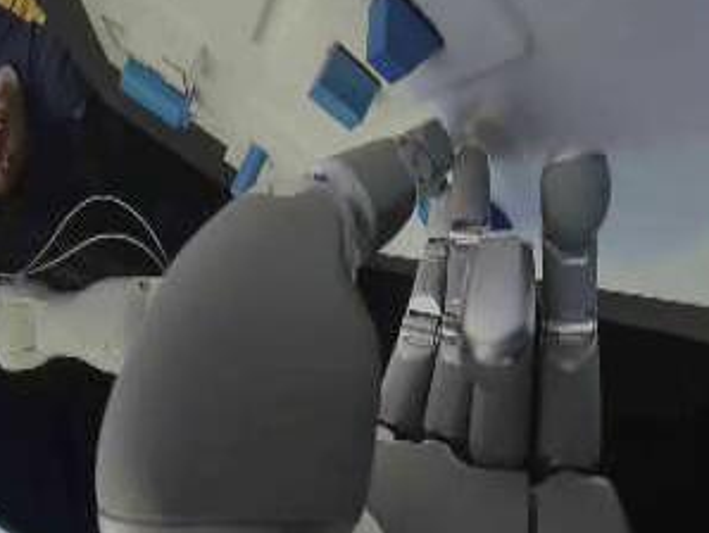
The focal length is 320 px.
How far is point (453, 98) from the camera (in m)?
0.11
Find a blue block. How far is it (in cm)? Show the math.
Position in the image: (400, 36)
Endpoints: (370, 9), (417, 63)
Apparent size = sqrt((417 - 370)**2 + (63 - 9)**2) = 72 px
Actual size ~ 1.8 cm
Depth = focal length * actual size / apparent size = 320 * 1.8 / 72 = 8.0 cm
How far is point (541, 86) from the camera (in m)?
0.09
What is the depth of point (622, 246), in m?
0.12
